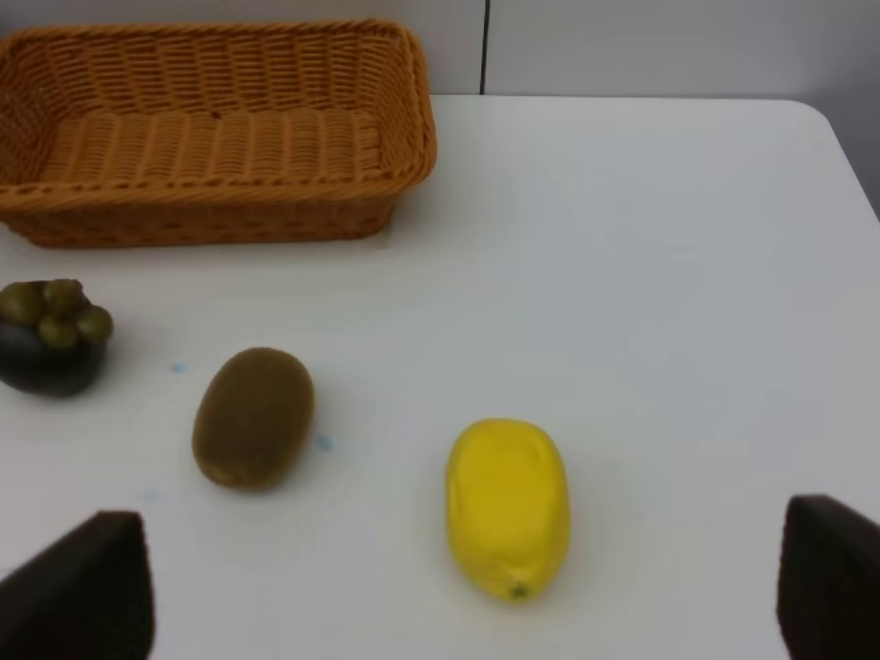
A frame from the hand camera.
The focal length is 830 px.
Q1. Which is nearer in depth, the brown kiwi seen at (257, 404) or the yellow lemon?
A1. Measured from the camera, the closer of the brown kiwi seen at (257, 404) and the yellow lemon is the yellow lemon.

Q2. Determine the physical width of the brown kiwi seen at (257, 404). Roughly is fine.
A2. In reality, the brown kiwi seen at (257, 404) is 5 cm wide.

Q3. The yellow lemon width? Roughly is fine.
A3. The yellow lemon is roughly 5 cm across.

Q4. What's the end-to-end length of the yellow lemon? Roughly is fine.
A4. Along its longest axis, the yellow lemon measures 8 cm.

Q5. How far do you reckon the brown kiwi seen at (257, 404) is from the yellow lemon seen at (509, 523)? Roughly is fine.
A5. The actual distance between the brown kiwi seen at (257, 404) and the yellow lemon seen at (509, 523) is close to 14 cm.

